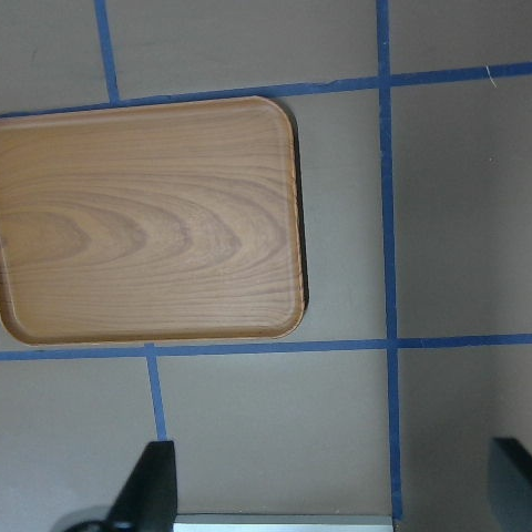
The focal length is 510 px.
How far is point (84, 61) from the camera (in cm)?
45.7
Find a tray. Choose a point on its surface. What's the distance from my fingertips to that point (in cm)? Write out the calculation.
Where the fingertips would meet: at (328, 452), depth ≈ 16.0 cm
Tray: at (142, 224), depth ≈ 48.5 cm
Ahead = object depth - fingertip depth = 48.5 - 16.0 = 32.5 cm
Right of the fingertips ≈ -15.1 cm
Down from the fingertips ≈ -9.9 cm
Total distance = sqrt(ahead^2 + right^2 + down^2) = sqrt(32.5^2 + (-15.1)^2 + (-9.9)^2) = 37.2 cm
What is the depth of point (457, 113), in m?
0.437
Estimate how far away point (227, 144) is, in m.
0.460
